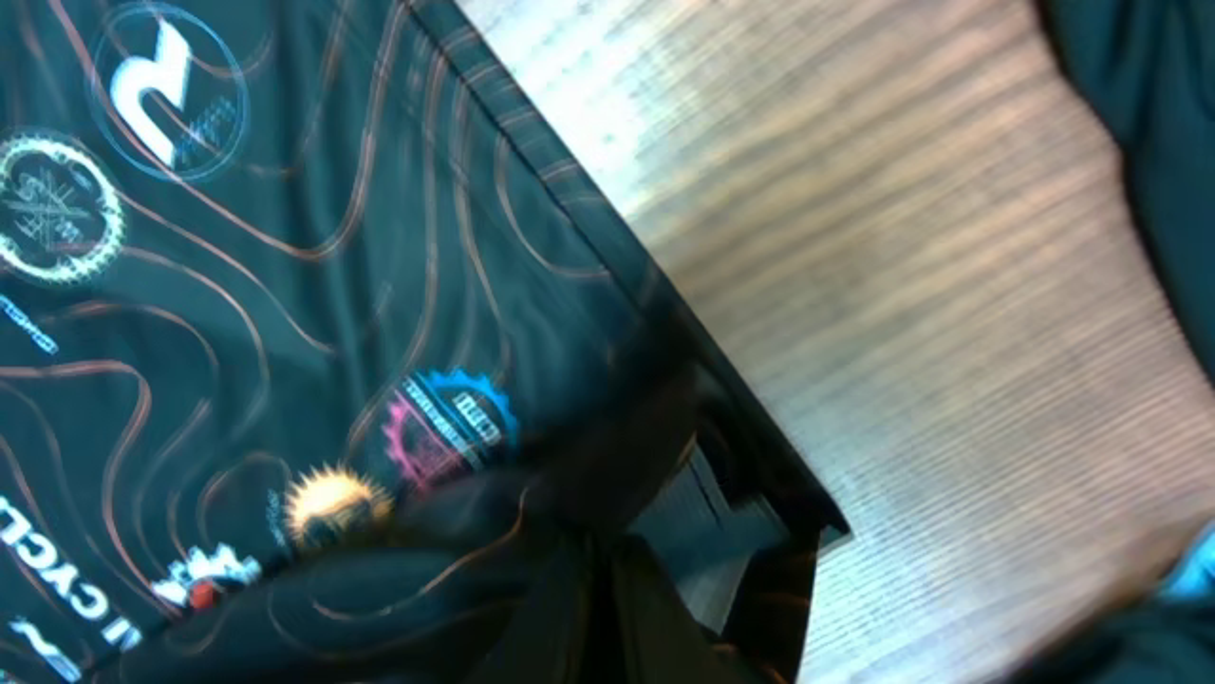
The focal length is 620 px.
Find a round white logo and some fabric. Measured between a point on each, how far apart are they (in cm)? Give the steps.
Round white logo: pixel (61, 208), depth ≈ 18.3 cm
Fabric: pixel (338, 301), depth ≈ 18.4 cm
Gap across the image ≈ 8.8 cm
Depth gap = 18.4 − 18.3 = 0.1 cm
Straight-line distance = √(gap across the image² + depth gap²) = √(8.8² + 0.1²) = 8.8 cm
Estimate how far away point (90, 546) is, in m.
0.211
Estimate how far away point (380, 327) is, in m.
0.185
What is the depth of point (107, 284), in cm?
18.8
